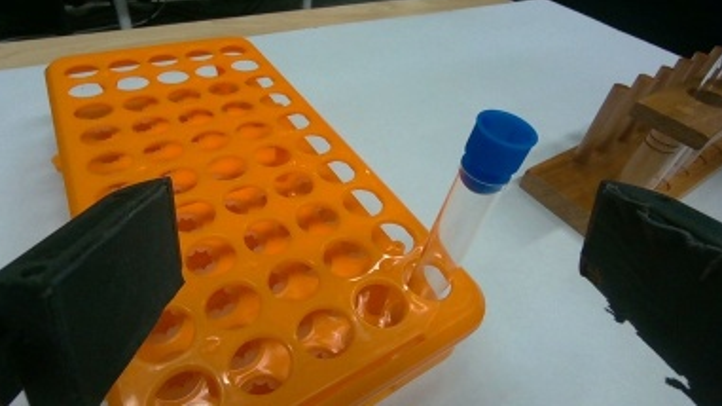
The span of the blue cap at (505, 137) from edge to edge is 0.6 in.
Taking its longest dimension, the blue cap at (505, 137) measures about 0.9 in.
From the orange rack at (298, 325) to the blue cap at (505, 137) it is 3.4 in.
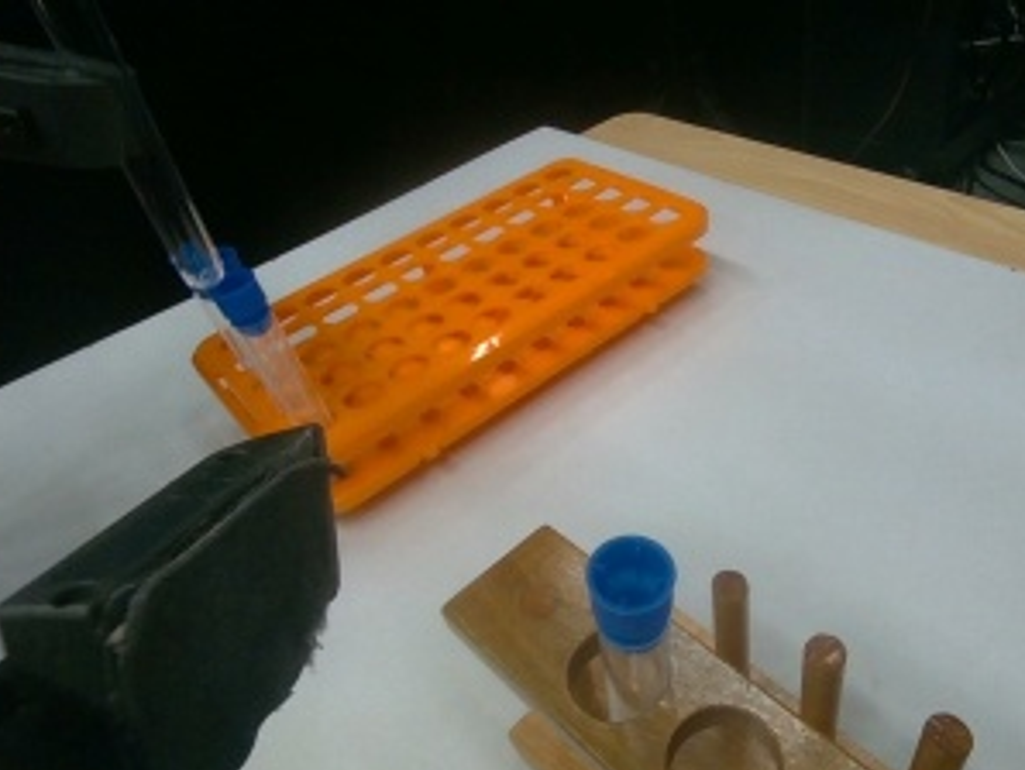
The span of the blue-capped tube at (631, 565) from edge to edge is 0.5 in.
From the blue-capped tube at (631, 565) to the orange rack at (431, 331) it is 9.1 in.
